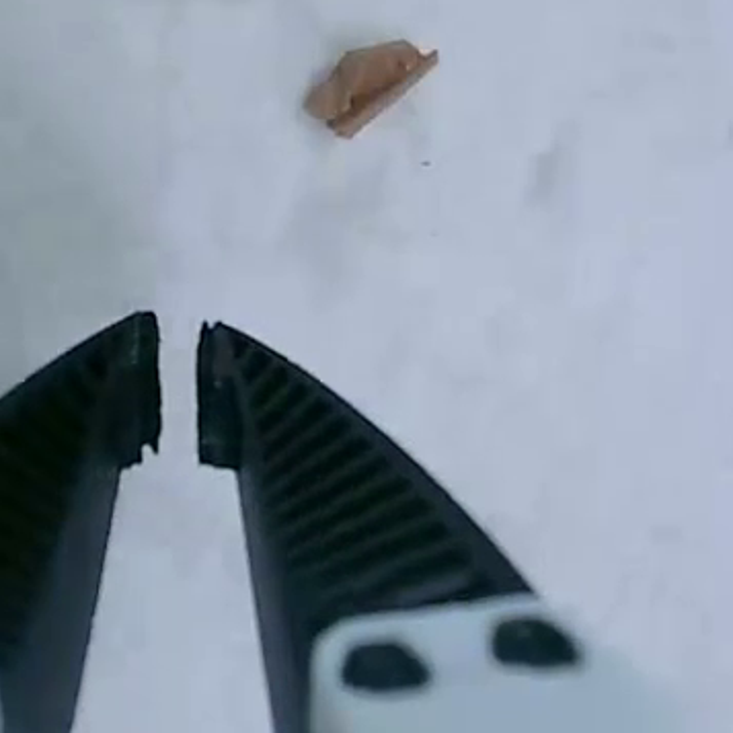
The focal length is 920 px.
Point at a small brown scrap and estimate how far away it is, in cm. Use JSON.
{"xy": [370, 89], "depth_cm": 17.2}
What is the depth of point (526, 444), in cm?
17.6
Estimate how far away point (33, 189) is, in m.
0.167
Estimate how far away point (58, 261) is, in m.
0.168
